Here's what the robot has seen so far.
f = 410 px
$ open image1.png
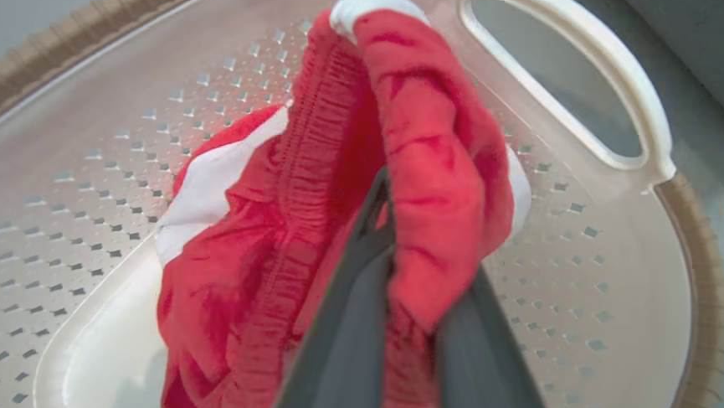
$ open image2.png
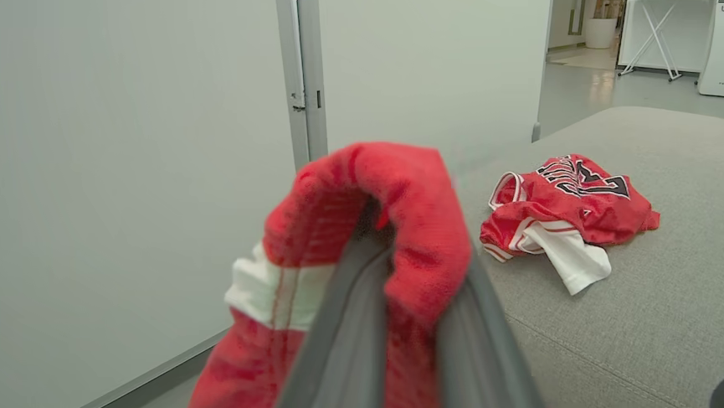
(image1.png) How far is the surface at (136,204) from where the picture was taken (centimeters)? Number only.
20.7
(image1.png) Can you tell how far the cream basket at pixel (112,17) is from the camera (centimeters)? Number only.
12.7
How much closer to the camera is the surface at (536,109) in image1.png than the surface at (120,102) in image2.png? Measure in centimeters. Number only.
42.6
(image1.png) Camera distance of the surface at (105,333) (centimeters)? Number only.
24.0
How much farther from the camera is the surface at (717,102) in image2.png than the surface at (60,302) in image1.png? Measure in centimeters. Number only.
213.8
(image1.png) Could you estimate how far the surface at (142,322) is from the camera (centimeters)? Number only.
24.4
